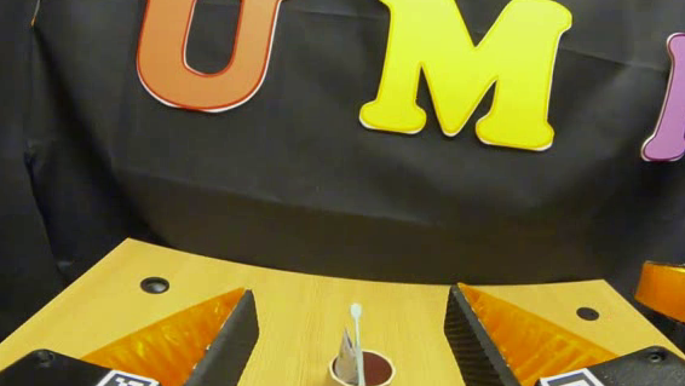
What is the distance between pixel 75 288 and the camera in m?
0.524

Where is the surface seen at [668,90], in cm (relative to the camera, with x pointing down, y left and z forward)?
(-19.6, -62.7, 52.3)

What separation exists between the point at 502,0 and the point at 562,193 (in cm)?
40.9

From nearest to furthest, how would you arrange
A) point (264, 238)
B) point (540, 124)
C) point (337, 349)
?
point (337, 349) → point (540, 124) → point (264, 238)

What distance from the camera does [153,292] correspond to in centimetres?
58.3

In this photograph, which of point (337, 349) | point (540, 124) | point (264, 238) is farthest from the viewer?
point (264, 238)

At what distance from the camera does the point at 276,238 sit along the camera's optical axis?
0.708 m

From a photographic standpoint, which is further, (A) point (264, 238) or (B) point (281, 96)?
(A) point (264, 238)

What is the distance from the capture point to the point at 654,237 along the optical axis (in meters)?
0.680

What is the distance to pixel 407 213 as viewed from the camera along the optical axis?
678 millimetres

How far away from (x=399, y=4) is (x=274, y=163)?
37.2 centimetres

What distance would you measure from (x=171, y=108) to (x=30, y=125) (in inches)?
13.68

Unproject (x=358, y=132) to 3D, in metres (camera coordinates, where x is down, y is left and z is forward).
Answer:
(-0.114, -0.027, 0.635)

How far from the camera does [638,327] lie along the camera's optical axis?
566mm

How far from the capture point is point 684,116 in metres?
0.532

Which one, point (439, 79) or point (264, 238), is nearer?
point (439, 79)

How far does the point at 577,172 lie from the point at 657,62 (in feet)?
0.988

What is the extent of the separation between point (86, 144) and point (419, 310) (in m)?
0.730

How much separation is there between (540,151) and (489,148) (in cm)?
10.1

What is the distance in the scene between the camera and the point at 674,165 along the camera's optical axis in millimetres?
603

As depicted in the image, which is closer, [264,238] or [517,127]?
[517,127]

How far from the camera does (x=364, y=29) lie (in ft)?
1.900

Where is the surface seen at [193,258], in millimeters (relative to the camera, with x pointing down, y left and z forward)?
(152, 291, 713)
